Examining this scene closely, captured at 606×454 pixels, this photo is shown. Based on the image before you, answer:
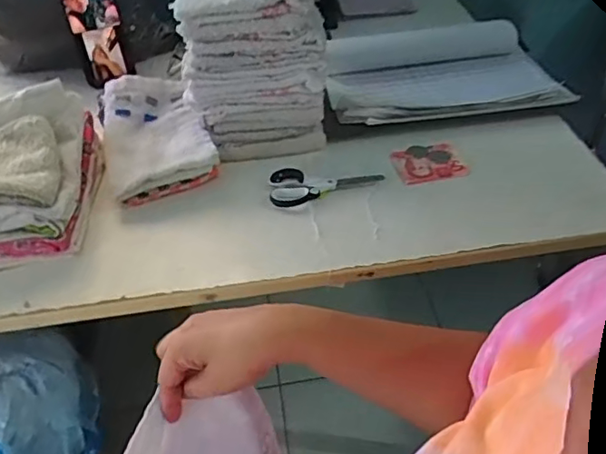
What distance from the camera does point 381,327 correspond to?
0.476 metres

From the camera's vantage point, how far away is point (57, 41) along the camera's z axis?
88.9 centimetres

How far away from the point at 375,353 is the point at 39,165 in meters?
0.435

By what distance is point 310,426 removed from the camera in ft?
3.842

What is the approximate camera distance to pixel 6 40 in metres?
0.902

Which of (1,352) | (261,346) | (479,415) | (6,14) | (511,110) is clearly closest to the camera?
(479,415)

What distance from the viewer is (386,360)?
17.79 inches

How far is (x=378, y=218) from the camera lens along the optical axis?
25.28 inches

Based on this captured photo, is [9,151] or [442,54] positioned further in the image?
[442,54]

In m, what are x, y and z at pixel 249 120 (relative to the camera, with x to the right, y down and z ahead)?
(-0.068, -0.135, 0.728)

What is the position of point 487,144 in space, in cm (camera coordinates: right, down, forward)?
(23.3, -10.4, 72.6)

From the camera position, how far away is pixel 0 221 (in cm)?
59.9

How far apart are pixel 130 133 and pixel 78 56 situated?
0.810 ft

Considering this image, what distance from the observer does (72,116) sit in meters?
0.710

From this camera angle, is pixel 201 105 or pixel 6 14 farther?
pixel 6 14

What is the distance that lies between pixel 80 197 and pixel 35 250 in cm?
9.1

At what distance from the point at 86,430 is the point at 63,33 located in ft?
1.892

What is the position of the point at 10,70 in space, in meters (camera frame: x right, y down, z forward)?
(-0.485, -0.259, 0.952)

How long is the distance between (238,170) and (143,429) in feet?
1.149

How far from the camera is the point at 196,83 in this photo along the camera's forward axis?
2.292 ft

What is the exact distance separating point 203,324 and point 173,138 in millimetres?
346

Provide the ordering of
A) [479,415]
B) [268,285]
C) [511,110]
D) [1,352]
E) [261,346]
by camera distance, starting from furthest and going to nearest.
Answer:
[511,110] > [1,352] > [268,285] > [261,346] > [479,415]

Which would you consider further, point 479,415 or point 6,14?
point 6,14
